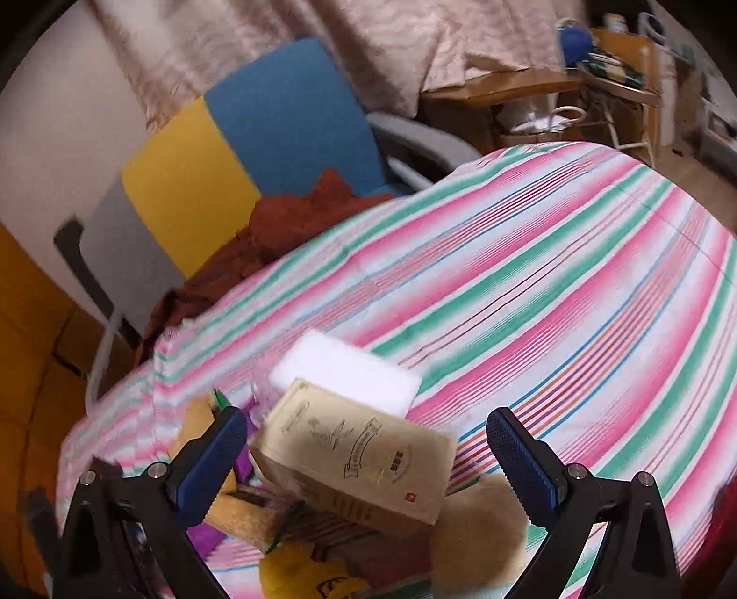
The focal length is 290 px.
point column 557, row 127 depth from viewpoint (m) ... 0.584
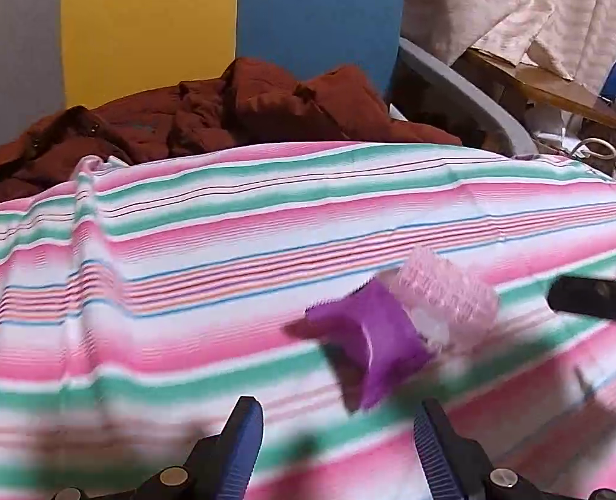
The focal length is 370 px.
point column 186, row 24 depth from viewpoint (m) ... 0.632
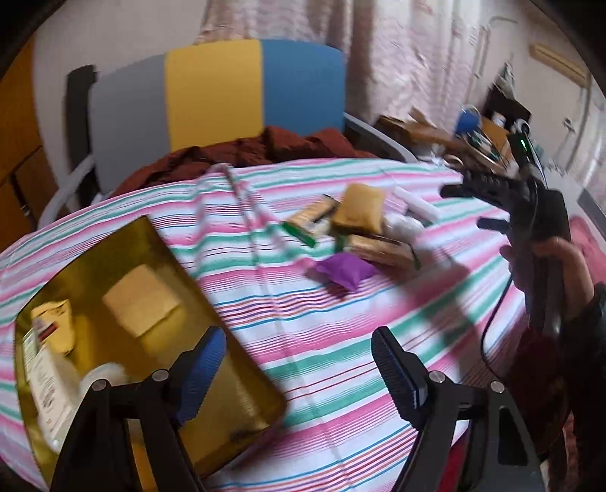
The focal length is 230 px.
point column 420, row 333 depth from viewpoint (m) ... 0.227
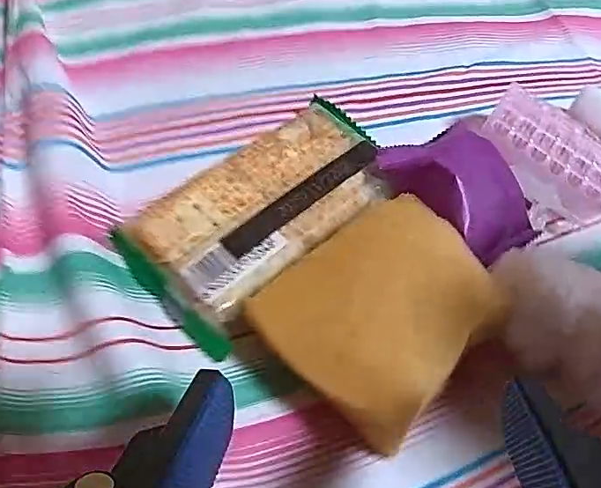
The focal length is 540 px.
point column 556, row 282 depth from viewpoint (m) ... 0.170
